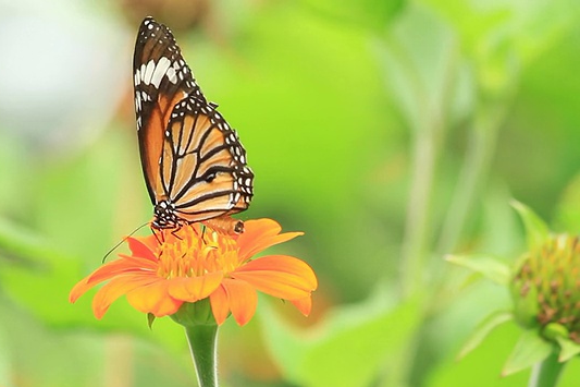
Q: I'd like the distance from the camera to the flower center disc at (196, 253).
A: Estimated at 38.6 cm.
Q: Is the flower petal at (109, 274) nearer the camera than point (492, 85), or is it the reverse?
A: The flower petal at (109, 274) is closer.
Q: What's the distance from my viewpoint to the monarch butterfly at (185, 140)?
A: I'd estimate 41.3 cm.
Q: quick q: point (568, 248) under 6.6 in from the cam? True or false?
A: False.
